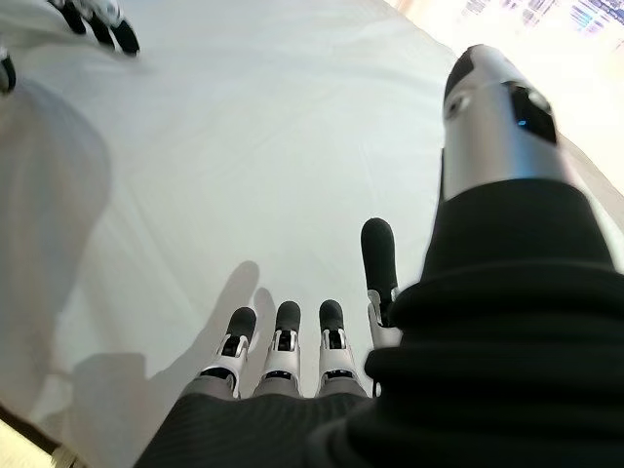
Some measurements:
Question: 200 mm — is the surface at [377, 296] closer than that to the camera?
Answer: yes

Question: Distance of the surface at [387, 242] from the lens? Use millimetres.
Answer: Looks like 116 mm.

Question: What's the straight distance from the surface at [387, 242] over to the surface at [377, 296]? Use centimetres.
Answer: It comes to 2.1 cm.

